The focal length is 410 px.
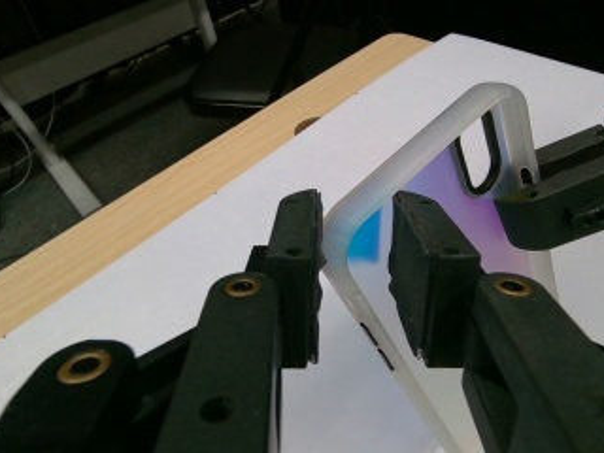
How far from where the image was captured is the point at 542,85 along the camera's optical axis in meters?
0.436

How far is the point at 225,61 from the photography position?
40.00 inches

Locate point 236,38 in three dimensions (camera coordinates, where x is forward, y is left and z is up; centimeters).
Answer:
(109.1, 16.9, 49.5)

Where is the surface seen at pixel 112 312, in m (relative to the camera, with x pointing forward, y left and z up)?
(0.325, 0.145, -0.066)

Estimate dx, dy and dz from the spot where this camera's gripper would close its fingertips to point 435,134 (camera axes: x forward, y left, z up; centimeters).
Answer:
(1.8, -2.6, 3.7)

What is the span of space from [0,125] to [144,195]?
5.079ft

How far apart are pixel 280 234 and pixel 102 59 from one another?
5.393ft

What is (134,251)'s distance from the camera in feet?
1.188

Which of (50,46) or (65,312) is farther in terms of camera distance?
(50,46)

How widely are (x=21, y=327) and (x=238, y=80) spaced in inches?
29.50

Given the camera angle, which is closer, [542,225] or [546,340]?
[546,340]

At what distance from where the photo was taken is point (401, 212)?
101mm

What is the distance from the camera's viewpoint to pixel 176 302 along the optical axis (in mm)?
321

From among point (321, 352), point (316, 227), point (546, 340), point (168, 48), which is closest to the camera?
point (546, 340)

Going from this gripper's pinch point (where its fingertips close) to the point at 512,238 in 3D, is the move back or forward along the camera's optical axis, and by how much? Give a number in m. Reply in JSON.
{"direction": "forward", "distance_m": 0.047}

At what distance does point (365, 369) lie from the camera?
264mm

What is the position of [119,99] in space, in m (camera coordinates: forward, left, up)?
(1.804, 0.775, 0.546)

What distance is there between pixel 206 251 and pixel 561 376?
1.047 feet

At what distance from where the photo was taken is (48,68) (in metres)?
1.368

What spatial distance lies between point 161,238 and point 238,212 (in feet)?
0.231

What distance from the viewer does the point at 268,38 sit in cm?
106.6

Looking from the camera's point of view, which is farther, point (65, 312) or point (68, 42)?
point (68, 42)

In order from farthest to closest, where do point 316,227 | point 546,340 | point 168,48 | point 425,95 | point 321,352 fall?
1. point 168,48
2. point 425,95
3. point 321,352
4. point 316,227
5. point 546,340

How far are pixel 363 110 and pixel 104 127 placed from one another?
1.514 meters

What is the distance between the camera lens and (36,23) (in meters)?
1.406

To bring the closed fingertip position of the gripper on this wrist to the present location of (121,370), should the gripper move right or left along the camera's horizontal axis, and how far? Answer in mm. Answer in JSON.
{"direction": "left", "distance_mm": 43}

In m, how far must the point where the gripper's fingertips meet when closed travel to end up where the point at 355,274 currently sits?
0.018
